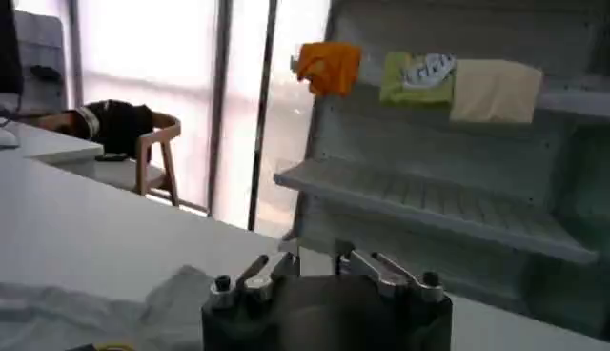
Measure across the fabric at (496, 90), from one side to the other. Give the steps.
True size ~ 15.4 cm
Opposite edges: (495, 122), (497, 60)
Size in pixels = sqrt((497 - 495)**2 + (122 - 60)**2) = 62 px
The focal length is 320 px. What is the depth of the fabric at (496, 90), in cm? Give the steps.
Depth = focal length * true size / size in pixels = 320 * 15.4 / 62 = 79.5 cm
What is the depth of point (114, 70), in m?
2.073
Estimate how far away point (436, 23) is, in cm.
114.7
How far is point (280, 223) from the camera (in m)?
1.528
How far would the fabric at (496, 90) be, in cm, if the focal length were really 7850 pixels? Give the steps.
Depth = focal length * true size / size in pixels = 7850 * 15.4 / 62 = 1949.8 cm
